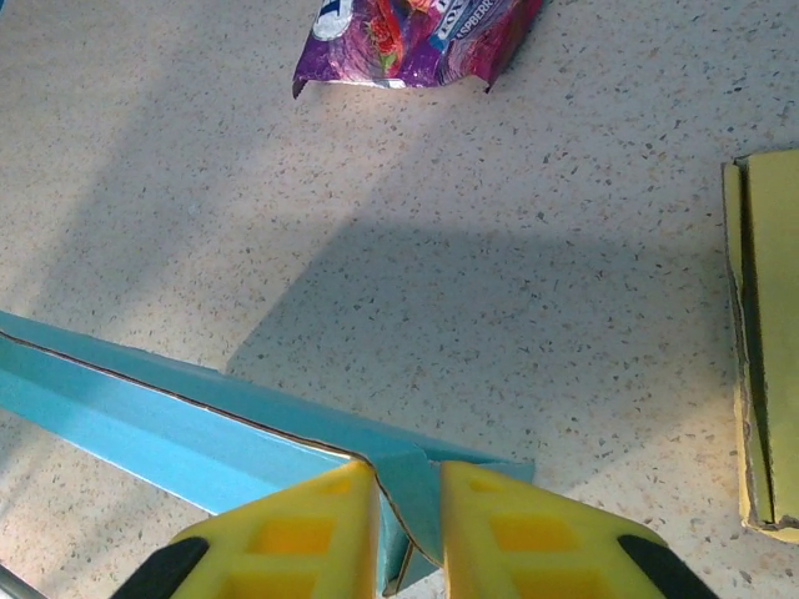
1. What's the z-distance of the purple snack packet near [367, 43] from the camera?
11.3 in
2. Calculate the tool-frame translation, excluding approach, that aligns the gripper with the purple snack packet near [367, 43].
left by 0.9 in / up by 3.3 in
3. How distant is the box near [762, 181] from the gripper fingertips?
6.9 in
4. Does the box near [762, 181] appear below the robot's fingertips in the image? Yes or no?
no
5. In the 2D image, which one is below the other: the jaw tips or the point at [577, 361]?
the jaw tips
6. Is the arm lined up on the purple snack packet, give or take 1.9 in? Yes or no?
no
